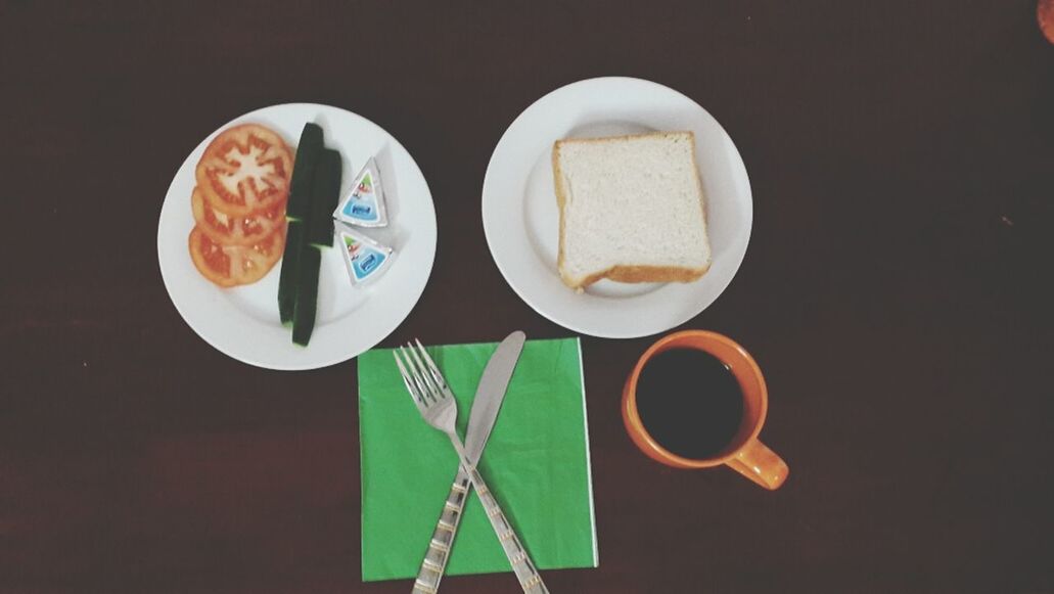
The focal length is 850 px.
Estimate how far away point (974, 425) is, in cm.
62.3
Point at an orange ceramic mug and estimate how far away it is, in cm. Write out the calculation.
Position in the image: (748, 426)
Opposite edges: (649, 349), (784, 480)
Size in the image = sqrt((784 - 649)^2 + (480 - 349)^2) = 188 px
True size ≈ 12.3 cm
Distance = focal length * true size / size in the image = 850 * 12.3 / 188 = 55.6 cm
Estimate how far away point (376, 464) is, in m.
0.60
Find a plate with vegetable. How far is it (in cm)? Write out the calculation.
Position in the image: (296, 236)
Opposite edges: (166, 280), (429, 192)
Size in the image = sqrt((429 - 166)^2 + (280 - 192)^2) = 277 px
True size ≈ 20.3 cm
Distance = focal length * true size / size in the image = 850 * 20.3 / 277 = 62.3 cm
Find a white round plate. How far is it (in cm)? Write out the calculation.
Position in the image: (336, 294)
Opposite edges: (195, 328), (422, 179)
Size in the image = sqrt((422 - 195)^2 + (328 - 179)^2) = 272 px
True size ≈ 19.7 cm
Distance = focal length * true size / size in the image = 850 * 19.7 / 272 = 61.6 cm
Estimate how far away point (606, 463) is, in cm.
61.2
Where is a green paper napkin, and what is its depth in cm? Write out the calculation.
Position in the image: (508, 462)
Opposite edges: (363, 486), (588, 442)
Size in the image = sqrt((588 - 363)^2 + (486 - 442)^2) = 229 px
True size ≈ 16.5 cm
Distance = focal length * true size / size in the image = 850 * 16.5 / 229 = 61.2 cm
